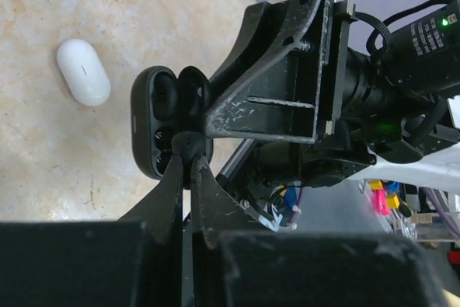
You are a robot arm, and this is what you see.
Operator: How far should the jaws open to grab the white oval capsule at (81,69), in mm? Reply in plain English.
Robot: To grasp the white oval capsule at (81,69), the gripper must open about 38 mm.
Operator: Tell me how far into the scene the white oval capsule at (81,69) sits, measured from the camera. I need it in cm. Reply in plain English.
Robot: The depth of the white oval capsule at (81,69) is 31.2 cm.
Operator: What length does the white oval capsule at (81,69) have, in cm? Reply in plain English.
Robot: Based on the photo, the length of the white oval capsule at (81,69) is estimated at 6.7 cm.
